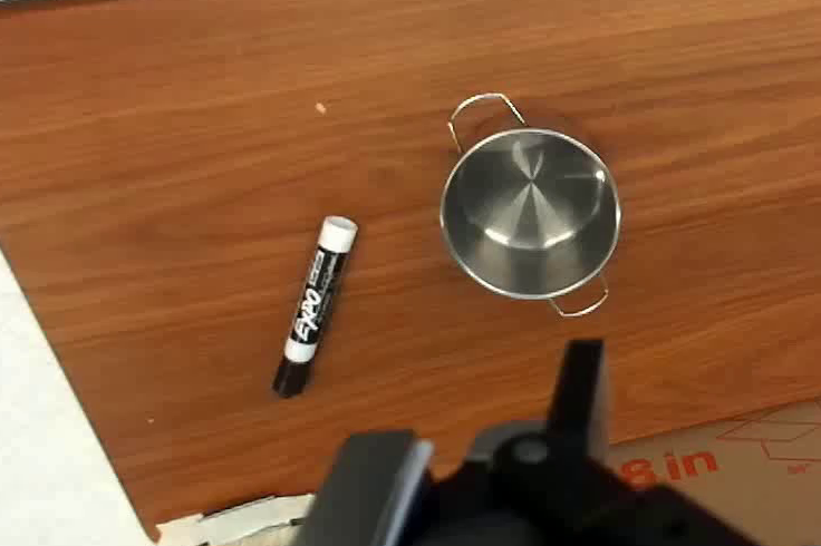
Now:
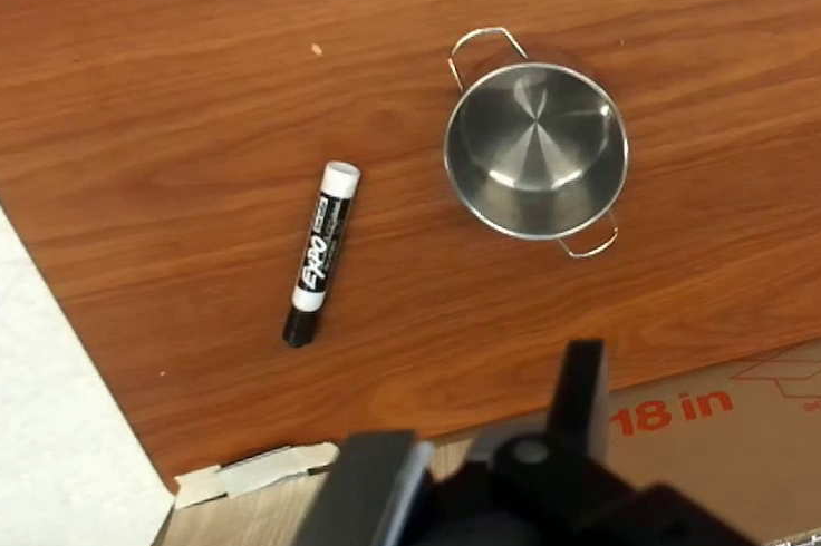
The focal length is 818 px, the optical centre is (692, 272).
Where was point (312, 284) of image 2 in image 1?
[305, 336]
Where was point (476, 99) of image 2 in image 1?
[474, 161]
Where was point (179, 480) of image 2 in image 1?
[160, 528]
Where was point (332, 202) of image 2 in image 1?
[329, 255]
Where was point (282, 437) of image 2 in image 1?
[267, 487]
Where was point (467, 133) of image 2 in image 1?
[464, 193]
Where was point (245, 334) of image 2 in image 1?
[236, 383]
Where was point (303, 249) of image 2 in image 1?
[298, 301]
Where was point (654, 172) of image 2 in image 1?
[646, 232]
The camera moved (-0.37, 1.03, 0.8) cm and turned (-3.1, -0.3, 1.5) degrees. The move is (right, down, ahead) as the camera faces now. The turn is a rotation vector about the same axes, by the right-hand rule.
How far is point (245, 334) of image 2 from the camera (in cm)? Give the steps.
In image 1: (236, 383)
Lens distortion: small
Corrected for the turn = (236, 383) rotated by (3.1, 0.3, -1.5) degrees = (247, 350)
Shift in y = 350 - 334 = 16 px
Pixels from centre = 350 - 272 = 78 px
Depth = (focal length * move down - pixels from centre * move ahead) / shift = (818 * 1.03 - 78 * 0.8) / 16 = (842.54 - 62.4) / 16 = 780.14 / 16 = 48.8 cm
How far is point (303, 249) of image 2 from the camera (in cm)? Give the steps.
In image 1: (298, 301)
Lens distortion: small
Corrected for the turn = (298, 301) rotated by (3.1, 0.3, -1.5) degrees = (304, 267)
Shift in y = 267 - 249 = 18 px
Pixels from centre = 267 - 272 = -5 px
Depth = (focal length * move down - pixels from centre * move ahead) / shift = (818 * 1.03 - (-5) * 0.8) / 18 = (842.54 - (-4)) / 18 = 846.54 / 18 = 47.0 cm
